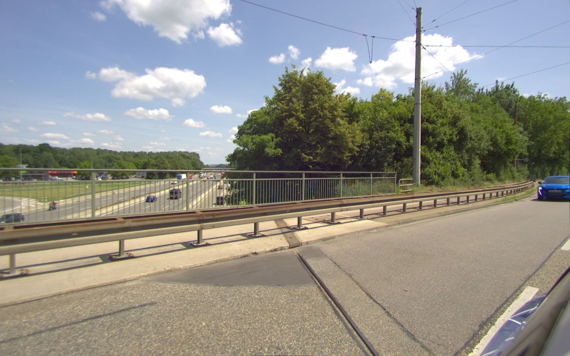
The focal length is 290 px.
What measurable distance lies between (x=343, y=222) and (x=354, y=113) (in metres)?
13.1

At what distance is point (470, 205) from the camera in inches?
533

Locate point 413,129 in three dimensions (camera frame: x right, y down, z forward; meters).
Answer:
(9.66, -3.15, 21.51)

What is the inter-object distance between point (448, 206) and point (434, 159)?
10729mm

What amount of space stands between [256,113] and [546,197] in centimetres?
1996

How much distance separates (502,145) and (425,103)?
1777 centimetres

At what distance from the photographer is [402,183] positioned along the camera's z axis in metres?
18.7

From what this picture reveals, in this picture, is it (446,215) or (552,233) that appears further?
(446,215)

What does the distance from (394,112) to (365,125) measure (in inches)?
159

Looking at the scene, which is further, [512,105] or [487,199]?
[512,105]

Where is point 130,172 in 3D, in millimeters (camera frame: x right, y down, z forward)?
(-4006, -48, 7827)

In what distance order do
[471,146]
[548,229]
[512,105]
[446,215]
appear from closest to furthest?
[548,229]
[446,215]
[471,146]
[512,105]

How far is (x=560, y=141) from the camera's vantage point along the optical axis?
196 feet

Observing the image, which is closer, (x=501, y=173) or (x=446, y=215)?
(x=446, y=215)

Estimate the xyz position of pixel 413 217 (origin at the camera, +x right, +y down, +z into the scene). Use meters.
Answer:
(4.35, 1.34, 9.70)

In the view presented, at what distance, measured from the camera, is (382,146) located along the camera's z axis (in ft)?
66.4

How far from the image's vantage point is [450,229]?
7.89 meters

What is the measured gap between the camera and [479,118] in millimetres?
33737

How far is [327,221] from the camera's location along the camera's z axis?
843cm

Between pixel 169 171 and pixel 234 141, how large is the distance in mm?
9271

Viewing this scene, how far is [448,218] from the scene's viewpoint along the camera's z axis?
10027mm

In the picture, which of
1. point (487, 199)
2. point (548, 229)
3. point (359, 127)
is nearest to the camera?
point (548, 229)

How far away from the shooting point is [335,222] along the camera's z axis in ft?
27.1
